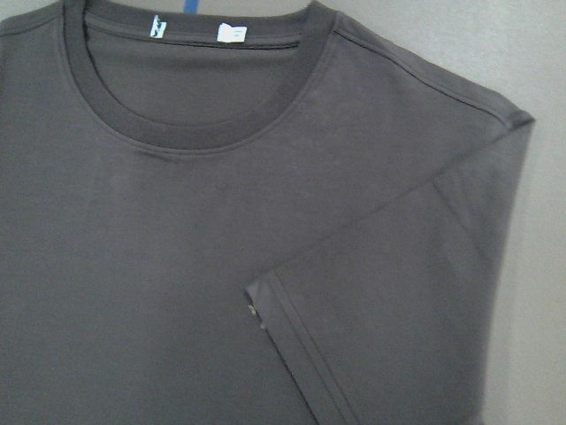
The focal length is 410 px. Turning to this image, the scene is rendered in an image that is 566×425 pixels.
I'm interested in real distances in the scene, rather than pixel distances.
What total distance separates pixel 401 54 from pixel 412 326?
0.17 m

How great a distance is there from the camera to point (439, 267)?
251 millimetres

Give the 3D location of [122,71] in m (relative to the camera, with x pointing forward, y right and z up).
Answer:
(0.292, -0.116, 0.100)

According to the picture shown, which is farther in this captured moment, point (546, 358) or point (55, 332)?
point (55, 332)

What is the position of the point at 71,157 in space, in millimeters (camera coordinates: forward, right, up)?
(290, -151, 38)

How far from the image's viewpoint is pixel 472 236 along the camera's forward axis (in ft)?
0.82

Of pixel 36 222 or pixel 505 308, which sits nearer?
pixel 505 308

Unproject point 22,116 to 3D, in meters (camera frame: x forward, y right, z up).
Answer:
(0.298, -0.191, 0.069)

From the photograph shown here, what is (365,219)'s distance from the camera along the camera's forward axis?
0.26 m

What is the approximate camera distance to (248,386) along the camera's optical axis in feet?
0.85

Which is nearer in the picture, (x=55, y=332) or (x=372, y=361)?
(x=372, y=361)

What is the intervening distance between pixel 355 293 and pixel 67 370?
19.8 centimetres

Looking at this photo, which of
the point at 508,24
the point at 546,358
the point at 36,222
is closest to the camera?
the point at 546,358

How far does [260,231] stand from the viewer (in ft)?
0.88

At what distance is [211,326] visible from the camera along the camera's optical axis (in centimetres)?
26.5

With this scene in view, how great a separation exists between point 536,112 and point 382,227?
0.12m

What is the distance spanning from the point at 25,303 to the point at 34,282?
0.02m

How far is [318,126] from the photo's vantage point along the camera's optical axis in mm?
271

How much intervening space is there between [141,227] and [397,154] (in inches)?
6.96

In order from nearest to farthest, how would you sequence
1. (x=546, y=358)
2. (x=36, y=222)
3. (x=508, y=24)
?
(x=546, y=358) → (x=508, y=24) → (x=36, y=222)

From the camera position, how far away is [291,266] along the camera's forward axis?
0.860 feet

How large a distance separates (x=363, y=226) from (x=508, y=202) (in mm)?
89

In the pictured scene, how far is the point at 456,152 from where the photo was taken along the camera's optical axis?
0.845 ft
